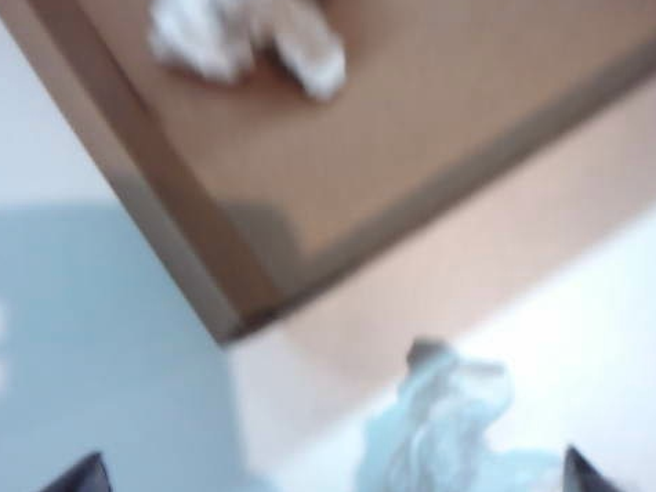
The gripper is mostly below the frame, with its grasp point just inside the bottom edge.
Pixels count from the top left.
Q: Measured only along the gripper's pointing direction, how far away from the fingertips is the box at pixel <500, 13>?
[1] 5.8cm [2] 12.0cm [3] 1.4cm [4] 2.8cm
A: [2]
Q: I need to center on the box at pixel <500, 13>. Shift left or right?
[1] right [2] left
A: [1]
